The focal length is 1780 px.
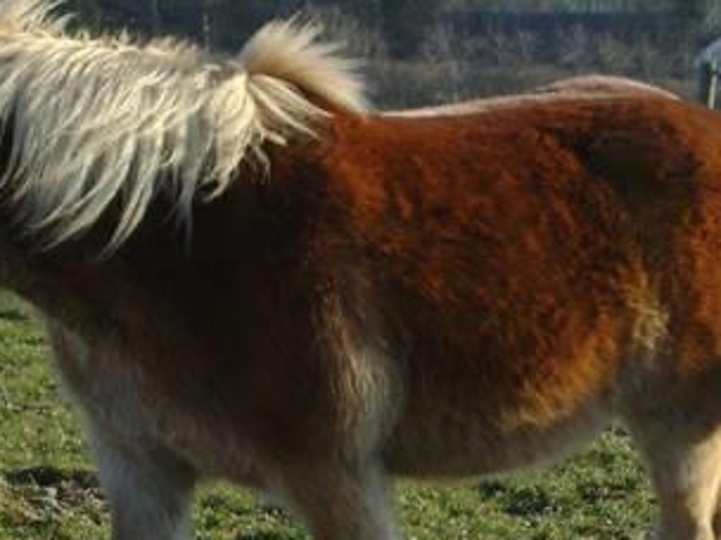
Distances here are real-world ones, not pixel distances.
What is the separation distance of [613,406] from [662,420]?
147 mm

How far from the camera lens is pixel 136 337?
14.1 ft

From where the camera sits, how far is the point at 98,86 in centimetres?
442

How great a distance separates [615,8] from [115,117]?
159ft

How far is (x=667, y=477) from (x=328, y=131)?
1295mm

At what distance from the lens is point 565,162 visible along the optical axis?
4629 millimetres

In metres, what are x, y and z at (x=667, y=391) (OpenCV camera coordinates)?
(0.81, 0.32, 4.67)

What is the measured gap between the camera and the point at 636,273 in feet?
15.0

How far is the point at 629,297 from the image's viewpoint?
14.9 ft

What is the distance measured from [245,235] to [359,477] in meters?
0.65

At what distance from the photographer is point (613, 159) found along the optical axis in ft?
15.3

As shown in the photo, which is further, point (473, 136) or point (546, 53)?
point (546, 53)

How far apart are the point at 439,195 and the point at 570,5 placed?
48.3m

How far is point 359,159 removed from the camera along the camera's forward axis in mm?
4436

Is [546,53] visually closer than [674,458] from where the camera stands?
No

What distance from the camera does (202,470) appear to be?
4430mm

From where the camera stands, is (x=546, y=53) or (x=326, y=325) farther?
(x=546, y=53)

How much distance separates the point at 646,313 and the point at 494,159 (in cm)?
56

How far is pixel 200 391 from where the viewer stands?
426 cm

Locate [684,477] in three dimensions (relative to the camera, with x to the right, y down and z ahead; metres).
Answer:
(0.86, 0.55, 4.71)

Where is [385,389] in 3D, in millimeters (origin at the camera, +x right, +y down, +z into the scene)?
(61, 292, 4319)
